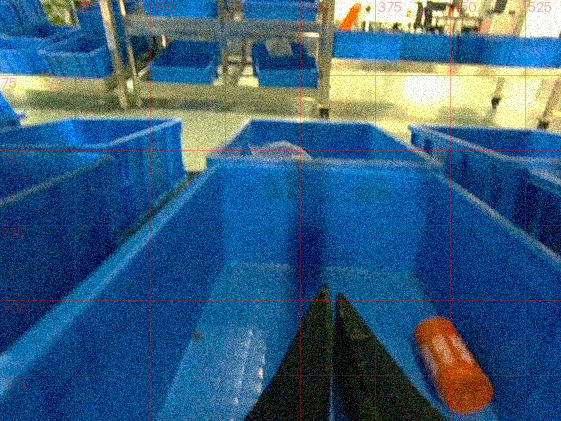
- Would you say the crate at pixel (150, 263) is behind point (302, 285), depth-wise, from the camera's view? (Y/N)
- N
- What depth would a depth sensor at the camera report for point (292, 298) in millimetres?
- 467 mm, roughly.
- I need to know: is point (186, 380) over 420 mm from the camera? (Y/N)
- N
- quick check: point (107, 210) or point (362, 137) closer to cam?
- Point (107, 210) is closer to the camera.
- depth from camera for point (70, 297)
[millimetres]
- It's about 194 mm away.
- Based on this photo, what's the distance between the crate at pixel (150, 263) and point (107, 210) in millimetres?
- It comes to 297 mm.
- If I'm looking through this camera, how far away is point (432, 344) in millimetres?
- About 345 mm.
